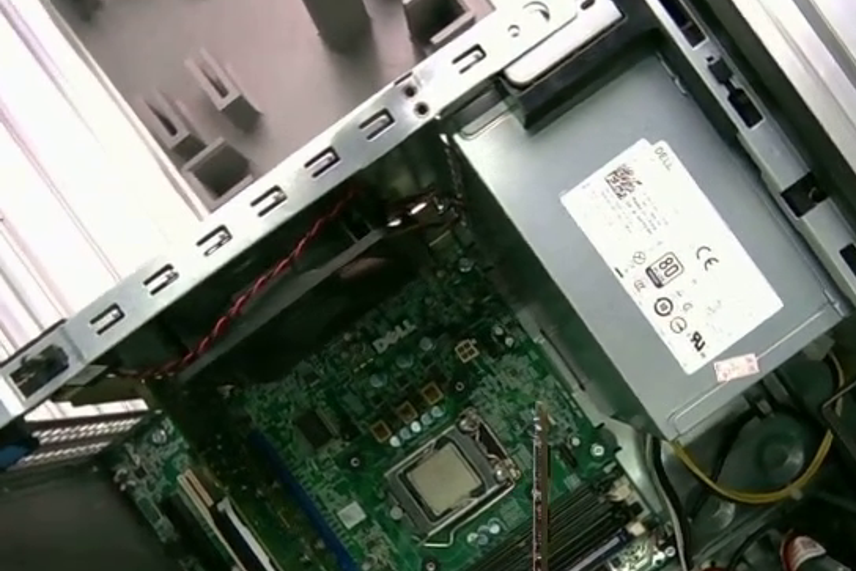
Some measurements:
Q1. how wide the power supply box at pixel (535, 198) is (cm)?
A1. My estimate is 7.8 centimeters.

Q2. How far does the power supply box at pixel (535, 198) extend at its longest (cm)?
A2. It measures roughly 11.8 centimeters.

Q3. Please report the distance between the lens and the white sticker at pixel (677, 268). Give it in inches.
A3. 8.7 inches or so.

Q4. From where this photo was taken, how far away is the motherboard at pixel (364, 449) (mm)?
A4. 362 millimeters or so.

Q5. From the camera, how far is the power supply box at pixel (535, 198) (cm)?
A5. I'd estimate 22.0 centimeters.

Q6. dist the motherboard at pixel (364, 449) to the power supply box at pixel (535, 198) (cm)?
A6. About 19.8 centimeters, straight-line.

